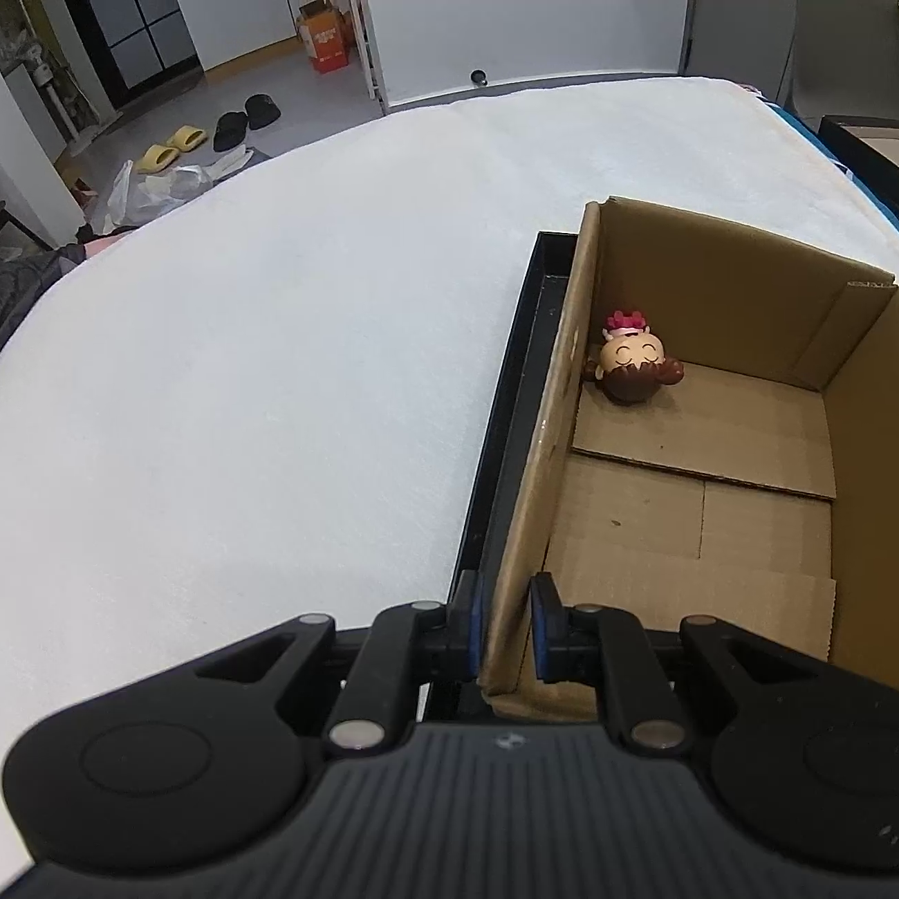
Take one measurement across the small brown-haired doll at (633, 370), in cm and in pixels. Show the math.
Physical span ~ 3.6 cm
Opposite edges: (602, 332), (652, 394)
Span in the image = sqrt((652 - 602)**2 + (394 - 332)**2) = 80 px
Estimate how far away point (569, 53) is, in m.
1.043
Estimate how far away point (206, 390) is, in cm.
26.9
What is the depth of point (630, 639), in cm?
8.6
